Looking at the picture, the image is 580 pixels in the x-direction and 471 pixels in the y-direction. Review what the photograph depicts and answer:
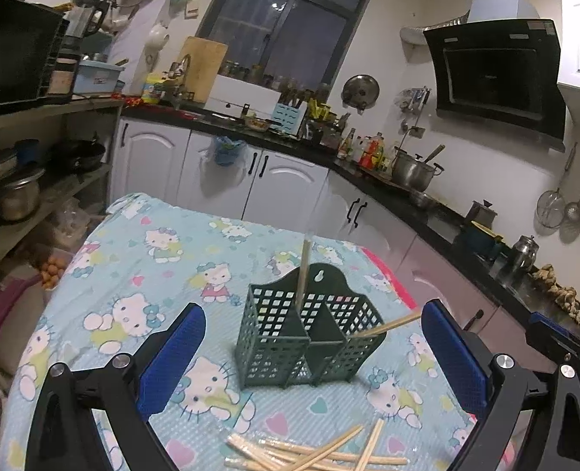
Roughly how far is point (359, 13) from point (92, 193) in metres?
2.335

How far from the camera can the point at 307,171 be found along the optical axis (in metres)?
1.501

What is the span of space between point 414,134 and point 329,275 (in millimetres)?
1724

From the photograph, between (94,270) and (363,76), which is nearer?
(94,270)

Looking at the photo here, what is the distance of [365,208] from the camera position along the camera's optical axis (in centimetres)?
113.9

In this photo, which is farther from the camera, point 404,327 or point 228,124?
point 228,124

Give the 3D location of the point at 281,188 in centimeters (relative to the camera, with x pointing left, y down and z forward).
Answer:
(5.1, -27.4, 151.5)

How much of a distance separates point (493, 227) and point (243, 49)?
2.041 m

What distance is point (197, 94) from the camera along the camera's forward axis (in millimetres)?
1588

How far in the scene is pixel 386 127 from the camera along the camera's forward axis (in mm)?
1927

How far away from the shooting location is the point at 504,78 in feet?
2.509

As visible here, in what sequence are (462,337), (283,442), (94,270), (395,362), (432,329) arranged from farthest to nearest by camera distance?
(395,362) → (94,270) → (283,442) → (432,329) → (462,337)

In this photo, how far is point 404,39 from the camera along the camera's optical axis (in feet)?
5.331

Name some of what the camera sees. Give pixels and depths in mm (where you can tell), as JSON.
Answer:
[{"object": "dark green mesh utensil holder", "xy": [306, 339]}, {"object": "Hello Kitty cloth", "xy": [147, 262], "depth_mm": 450}]

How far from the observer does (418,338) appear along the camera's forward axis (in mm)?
496

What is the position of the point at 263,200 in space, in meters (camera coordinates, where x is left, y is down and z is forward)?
(0.153, -0.203, 1.531)

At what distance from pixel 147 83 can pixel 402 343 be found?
6.523 ft

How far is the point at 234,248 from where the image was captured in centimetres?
60.7
